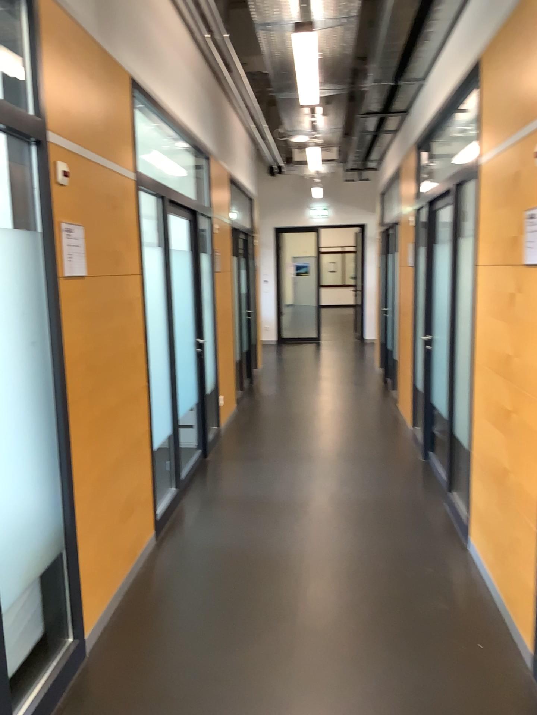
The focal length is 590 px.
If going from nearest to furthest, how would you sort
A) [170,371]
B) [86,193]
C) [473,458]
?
[86,193] → [473,458] → [170,371]

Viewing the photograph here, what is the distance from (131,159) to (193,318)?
1703 mm

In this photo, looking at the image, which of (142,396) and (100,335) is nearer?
(100,335)

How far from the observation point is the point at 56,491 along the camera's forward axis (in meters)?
2.29

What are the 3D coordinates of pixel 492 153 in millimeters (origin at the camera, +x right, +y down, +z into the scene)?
(1042, -909, 2756)

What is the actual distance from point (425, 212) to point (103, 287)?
3.14m

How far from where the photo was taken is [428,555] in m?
3.22

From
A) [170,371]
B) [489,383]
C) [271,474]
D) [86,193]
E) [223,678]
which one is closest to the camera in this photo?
[223,678]

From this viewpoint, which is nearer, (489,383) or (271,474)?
(489,383)

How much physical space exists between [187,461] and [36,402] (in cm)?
235

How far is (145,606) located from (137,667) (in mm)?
439

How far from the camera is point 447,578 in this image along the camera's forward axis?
2.98 m

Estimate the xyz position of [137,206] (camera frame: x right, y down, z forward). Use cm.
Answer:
(-71, -78, 324)

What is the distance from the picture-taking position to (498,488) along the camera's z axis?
272 cm

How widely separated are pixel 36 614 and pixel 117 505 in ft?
2.49

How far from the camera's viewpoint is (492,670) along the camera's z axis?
233 cm

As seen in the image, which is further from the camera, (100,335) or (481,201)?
(481,201)

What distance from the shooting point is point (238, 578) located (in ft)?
9.99

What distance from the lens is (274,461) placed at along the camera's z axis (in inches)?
192

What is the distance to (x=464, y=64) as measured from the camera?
361 centimetres

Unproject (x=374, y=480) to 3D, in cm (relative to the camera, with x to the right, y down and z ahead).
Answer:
(79, 96, 436)

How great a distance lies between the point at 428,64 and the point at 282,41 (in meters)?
1.09

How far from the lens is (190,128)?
4.47 m
